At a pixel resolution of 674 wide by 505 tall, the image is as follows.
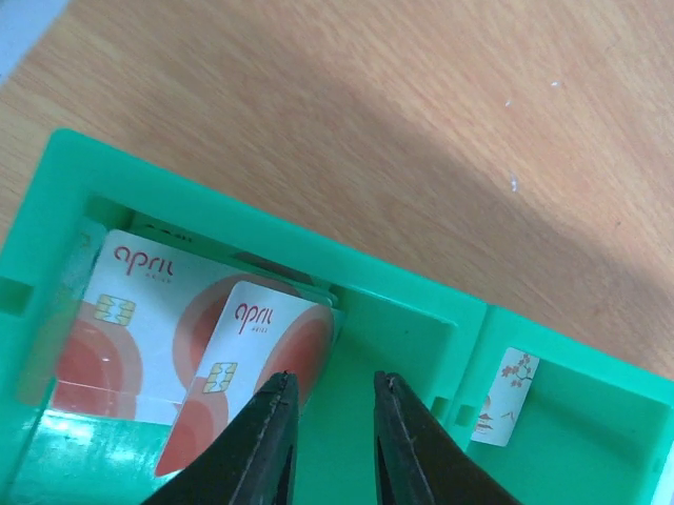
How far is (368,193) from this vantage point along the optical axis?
0.193 meters

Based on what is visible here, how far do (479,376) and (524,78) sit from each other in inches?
6.69

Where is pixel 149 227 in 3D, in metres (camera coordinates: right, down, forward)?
(-0.063, -0.007, 0.140)

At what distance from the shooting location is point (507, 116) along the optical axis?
8.55 inches

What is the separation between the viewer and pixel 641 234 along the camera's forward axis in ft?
0.881

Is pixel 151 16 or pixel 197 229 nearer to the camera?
pixel 197 229

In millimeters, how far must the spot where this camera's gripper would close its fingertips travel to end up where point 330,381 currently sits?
76

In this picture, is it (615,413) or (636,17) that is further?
(636,17)

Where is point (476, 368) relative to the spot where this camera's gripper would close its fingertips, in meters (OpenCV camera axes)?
(0.043, 0.003, 0.030)

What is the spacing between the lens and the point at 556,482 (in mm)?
197

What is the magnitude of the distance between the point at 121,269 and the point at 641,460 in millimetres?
219

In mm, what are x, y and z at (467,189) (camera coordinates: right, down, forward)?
(69, -31, 213)

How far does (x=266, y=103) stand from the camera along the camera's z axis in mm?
171

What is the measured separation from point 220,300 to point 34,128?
0.088 m

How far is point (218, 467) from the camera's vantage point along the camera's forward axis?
0.056 m

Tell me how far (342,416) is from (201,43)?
153 mm

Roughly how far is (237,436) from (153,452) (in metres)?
0.132

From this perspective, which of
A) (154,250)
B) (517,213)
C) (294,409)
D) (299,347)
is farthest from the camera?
(517,213)

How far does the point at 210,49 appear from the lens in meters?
0.160

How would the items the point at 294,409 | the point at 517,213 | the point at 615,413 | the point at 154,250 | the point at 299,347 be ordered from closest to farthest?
the point at 294,409, the point at 154,250, the point at 299,347, the point at 615,413, the point at 517,213

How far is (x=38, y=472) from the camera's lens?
15.4 centimetres

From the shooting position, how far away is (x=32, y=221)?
80mm

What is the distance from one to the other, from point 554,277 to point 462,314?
0.505ft

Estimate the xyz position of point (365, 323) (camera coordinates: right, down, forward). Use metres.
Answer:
(0.013, 0.029, 0.162)

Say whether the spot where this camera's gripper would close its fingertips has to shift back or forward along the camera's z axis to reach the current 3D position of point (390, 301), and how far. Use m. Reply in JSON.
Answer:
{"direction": "forward", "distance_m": 0.017}

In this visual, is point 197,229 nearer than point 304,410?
Yes

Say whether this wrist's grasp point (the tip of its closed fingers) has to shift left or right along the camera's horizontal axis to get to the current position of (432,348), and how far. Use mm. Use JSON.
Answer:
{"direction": "right", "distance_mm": 29}
